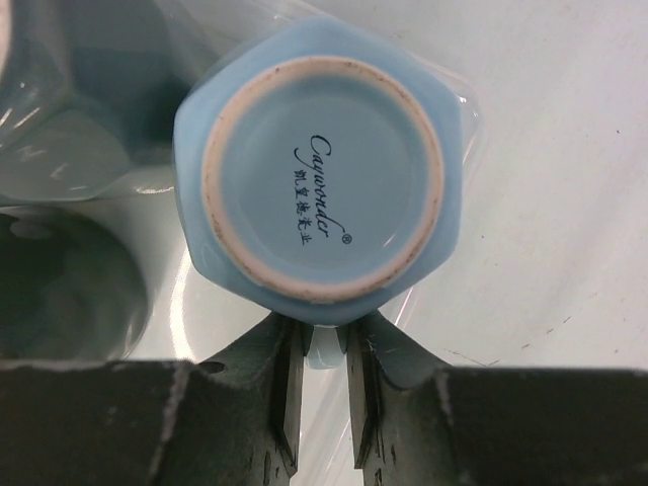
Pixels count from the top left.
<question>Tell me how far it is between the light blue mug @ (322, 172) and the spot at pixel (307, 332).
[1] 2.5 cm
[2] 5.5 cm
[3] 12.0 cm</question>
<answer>2</answer>
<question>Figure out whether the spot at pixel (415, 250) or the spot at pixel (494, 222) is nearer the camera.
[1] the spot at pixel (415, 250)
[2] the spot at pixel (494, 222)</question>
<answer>1</answer>
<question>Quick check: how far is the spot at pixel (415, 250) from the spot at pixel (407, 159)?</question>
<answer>1.9 cm.</answer>
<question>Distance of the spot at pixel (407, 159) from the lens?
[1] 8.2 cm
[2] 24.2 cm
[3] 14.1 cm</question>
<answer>1</answer>
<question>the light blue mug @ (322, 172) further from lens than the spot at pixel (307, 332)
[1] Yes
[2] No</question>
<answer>2</answer>
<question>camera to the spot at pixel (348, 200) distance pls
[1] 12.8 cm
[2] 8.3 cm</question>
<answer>2</answer>
